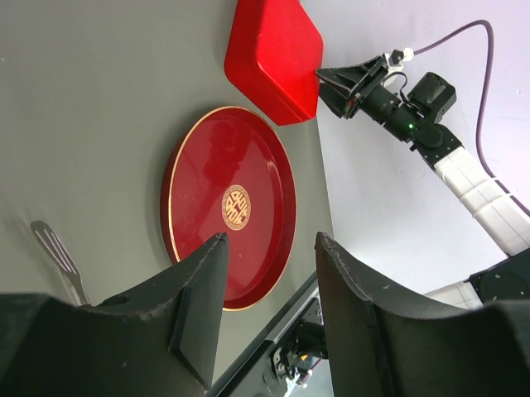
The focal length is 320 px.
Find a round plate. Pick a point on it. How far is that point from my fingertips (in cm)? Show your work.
Where the fingertips would meet: at (271, 240), depth ≈ 14.9 cm
Round plate: at (228, 184), depth ≈ 49.2 cm
Forward = object depth − fingertip depth = 49.2 − 14.9 = 34.3 cm
Right of the fingertips ≈ -6.2 cm
Down from the fingertips ≈ -4.2 cm
Straight-line distance = √(forward² + right² + down²) = √(34.3² + (-6.2)² + (-4.2)²) = 35.1 cm
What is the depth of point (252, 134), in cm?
54.2
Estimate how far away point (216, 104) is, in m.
0.477
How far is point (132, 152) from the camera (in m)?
0.360
